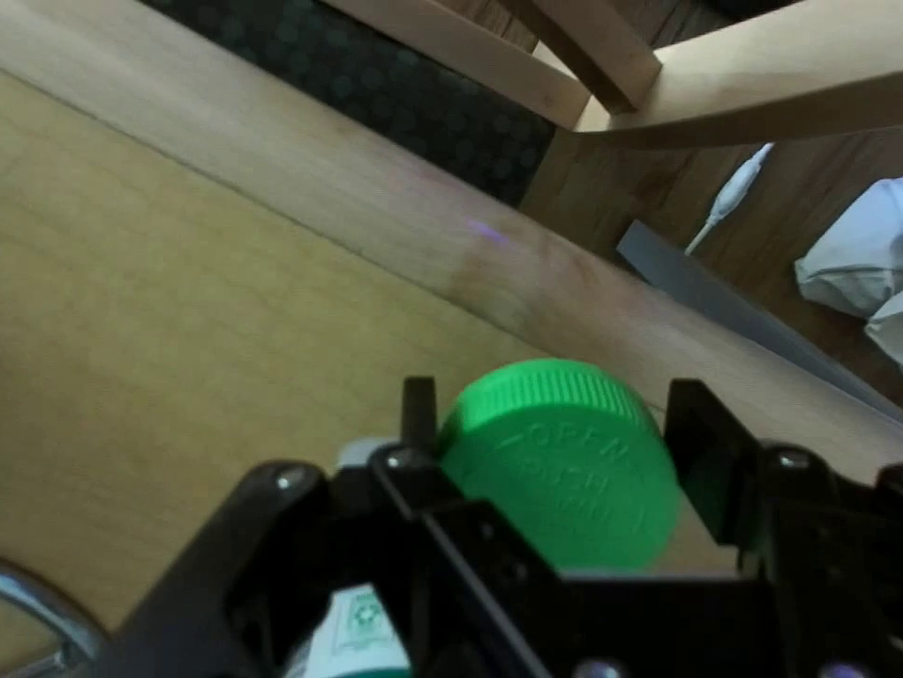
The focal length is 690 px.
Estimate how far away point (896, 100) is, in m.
0.195
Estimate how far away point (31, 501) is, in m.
0.208
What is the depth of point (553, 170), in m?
0.947
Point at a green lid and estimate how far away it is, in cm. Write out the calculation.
Pixel: (561, 481)
Opposite edges: (472, 382), (668, 539)
Apparent size = sqrt((668 - 472)^2 + (539 - 382)^2) = 251 px
Real size: about 5.8 cm
Distance from the camera = focal length * real size / apparent size = 690 * 5.8 / 251 = 15.9 cm
